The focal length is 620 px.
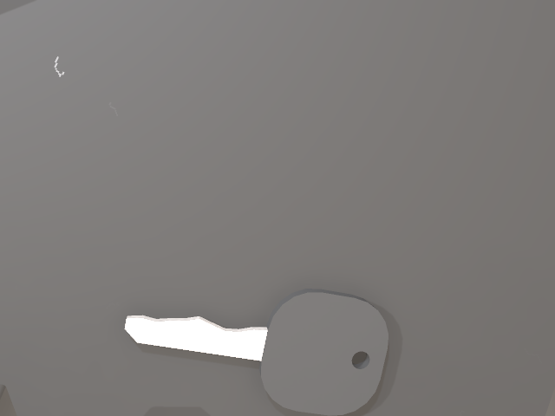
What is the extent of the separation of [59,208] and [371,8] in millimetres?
75

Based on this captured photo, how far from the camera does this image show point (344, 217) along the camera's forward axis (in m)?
0.133

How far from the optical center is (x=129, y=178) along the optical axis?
0.413 ft

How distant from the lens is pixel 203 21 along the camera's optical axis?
12.4 centimetres

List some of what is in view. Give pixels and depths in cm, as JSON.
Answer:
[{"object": "key", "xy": [293, 348], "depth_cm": 13.2}]

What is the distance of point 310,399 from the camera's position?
134 mm

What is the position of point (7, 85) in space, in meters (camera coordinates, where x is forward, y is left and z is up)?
(0.120, 0.052, 0.024)

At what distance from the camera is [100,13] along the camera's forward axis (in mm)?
121

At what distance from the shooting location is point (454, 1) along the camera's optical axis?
0.426ft

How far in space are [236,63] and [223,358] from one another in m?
0.062

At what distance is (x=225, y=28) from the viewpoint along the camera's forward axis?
0.408 ft

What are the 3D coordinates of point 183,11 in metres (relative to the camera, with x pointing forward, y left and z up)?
(0.123, 0.019, 0.039)

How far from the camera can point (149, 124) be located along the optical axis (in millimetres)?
125

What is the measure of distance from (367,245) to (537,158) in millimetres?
43
